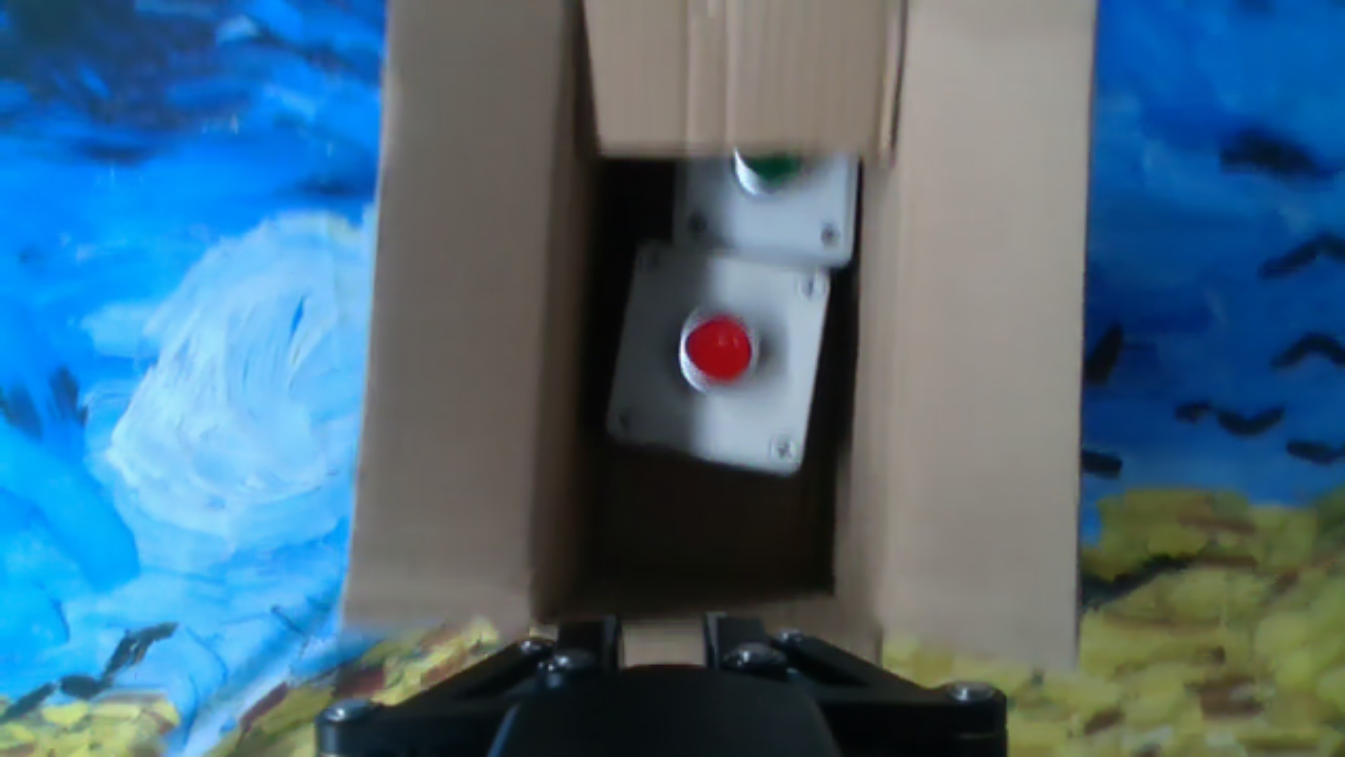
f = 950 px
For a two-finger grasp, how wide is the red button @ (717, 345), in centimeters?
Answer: roughly 2.4 cm
